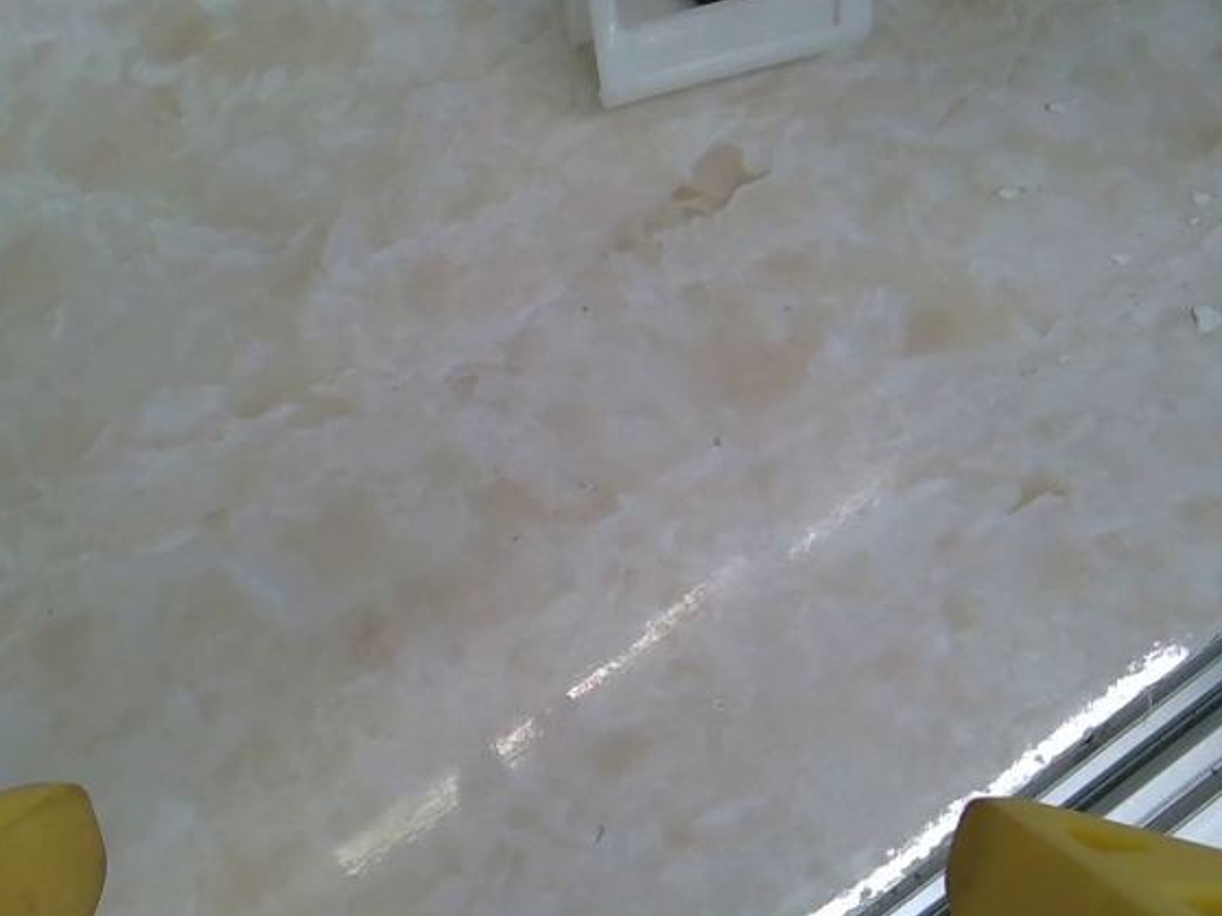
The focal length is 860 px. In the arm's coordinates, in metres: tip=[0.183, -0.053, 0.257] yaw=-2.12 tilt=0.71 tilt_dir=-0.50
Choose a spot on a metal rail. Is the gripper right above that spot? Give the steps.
Metal rail: at (1140, 748)
Going straight down, the gripper lands at: (547, 770)
Offset right in the picture: about 0.228 m
Offset up in the picture: about 0.009 m
Picture right, in the arm's axes = (cos(yaw), sin(yaw)) = (cos(-2.12), sin(-2.12)) = (-0.522, -0.853)
Picture up, in the arm's axes = (-sin(yaw), cos(yaw)) = (0.853, -0.522)
Move = offset right * picture right + offset up * picture up = 0.228 * (-0.522, -0.853) + 0.009 * (0.853, -0.522) = (-0.111, -0.199) m
New position = tip + move = (0.183, -0.053) + (-0.111, -0.199) = (0.072, -0.252) m
Distance to move = sqrt((-0.111)^2 + (-0.199)^2) = 0.228 m
Lined up (within 0.02 m)? 0.228 >= 0.02, so no
